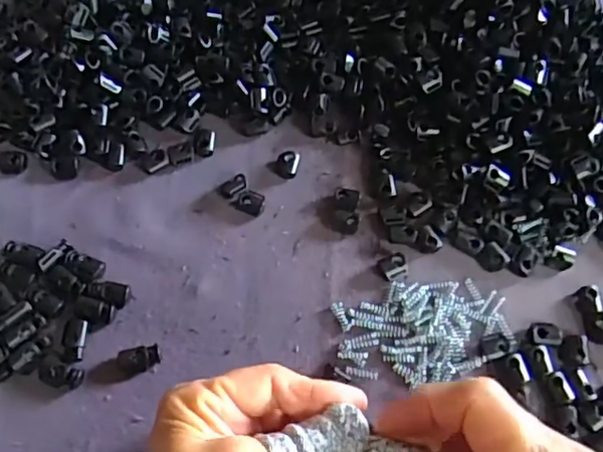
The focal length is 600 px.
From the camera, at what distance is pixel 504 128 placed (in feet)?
1.114

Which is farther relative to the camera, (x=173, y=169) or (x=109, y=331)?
(x=173, y=169)

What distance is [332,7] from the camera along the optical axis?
1.254 ft

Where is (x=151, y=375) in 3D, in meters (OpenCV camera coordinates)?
(-0.074, 0.073, 0.294)

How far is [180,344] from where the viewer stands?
30.2cm

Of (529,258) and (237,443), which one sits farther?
(529,258)

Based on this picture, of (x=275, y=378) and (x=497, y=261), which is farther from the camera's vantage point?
(x=497, y=261)

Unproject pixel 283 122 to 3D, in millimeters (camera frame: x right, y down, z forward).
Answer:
(-11, -62, 359)

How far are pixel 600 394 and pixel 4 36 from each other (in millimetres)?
385

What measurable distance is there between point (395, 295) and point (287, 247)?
6.2 cm

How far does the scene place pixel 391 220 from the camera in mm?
327

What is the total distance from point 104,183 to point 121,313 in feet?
0.262

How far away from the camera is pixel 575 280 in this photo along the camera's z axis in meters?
0.327

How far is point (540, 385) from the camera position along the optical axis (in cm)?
29.8

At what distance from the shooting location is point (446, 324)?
0.308 meters

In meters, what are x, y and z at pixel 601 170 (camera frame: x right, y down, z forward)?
(0.162, -0.030, 0.334)

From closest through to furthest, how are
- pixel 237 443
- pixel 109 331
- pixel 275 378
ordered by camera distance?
pixel 237 443
pixel 275 378
pixel 109 331

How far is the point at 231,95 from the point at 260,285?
117 mm

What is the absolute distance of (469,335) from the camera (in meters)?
0.308

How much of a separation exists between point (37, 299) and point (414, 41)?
256mm

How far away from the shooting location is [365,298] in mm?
315

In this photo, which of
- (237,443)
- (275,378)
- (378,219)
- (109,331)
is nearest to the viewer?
(237,443)

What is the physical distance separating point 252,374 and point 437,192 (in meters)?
0.155
